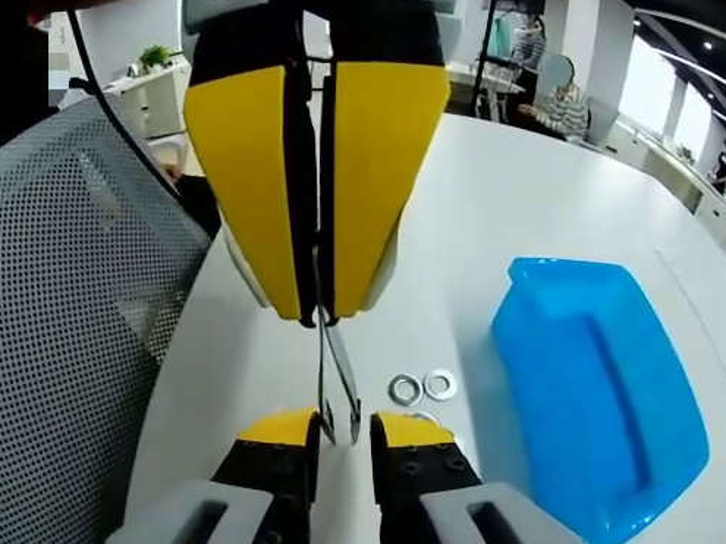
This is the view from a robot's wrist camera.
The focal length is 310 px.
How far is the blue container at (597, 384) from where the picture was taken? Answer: Depth: 16.0 centimetres.
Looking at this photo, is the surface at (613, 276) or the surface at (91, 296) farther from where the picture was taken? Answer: The surface at (613, 276) is deeper.
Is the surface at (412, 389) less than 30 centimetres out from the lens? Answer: yes
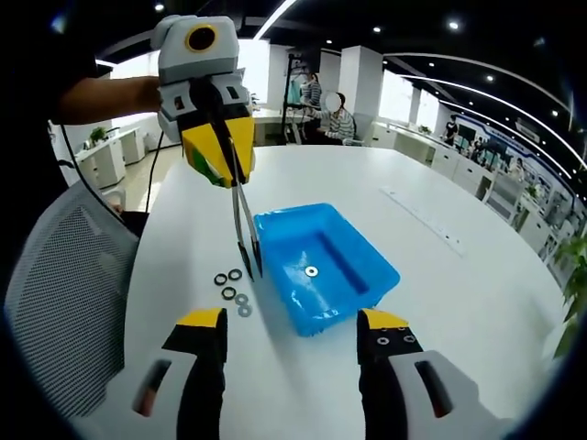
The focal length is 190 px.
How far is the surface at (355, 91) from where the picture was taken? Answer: Depth: 332.8 centimetres.
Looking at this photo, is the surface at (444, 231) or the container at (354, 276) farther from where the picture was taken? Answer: The surface at (444, 231) is deeper.
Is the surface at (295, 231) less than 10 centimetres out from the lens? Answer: no
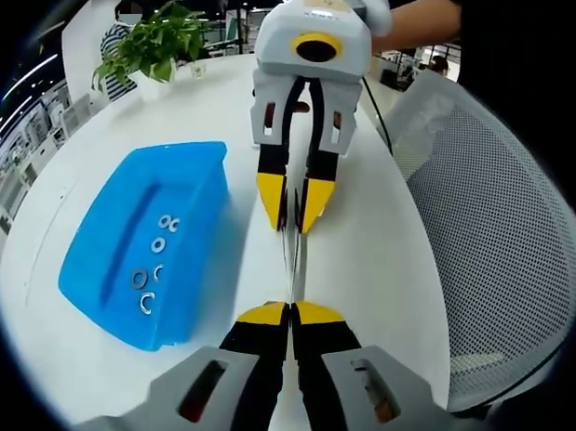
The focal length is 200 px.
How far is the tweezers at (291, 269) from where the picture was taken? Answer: Depth: 14.7 centimetres.
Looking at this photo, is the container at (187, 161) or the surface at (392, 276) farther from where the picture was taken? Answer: The container at (187, 161) is deeper.
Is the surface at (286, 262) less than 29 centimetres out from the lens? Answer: yes
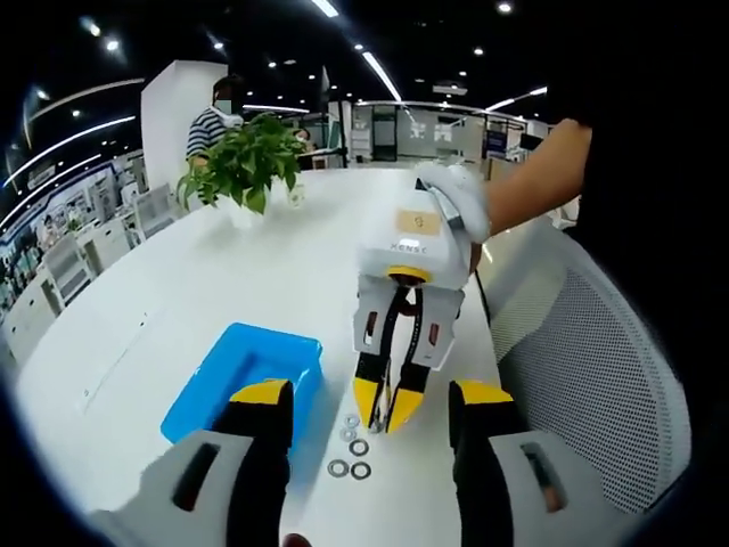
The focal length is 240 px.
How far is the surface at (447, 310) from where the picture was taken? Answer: Depth: 17.5 centimetres.
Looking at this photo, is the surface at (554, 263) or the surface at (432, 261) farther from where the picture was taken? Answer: The surface at (554, 263) is deeper.
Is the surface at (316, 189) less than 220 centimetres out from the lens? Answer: yes
